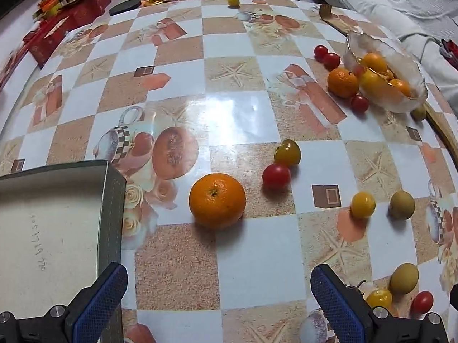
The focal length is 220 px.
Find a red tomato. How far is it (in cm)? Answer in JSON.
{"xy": [276, 177], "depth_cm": 15.7}
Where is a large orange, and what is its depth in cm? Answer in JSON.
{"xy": [216, 199], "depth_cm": 13.8}
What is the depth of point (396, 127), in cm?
18.8
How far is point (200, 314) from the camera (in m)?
0.143
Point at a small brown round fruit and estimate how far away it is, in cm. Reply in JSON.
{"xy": [401, 207], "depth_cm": 14.2}
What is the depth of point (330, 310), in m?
0.081
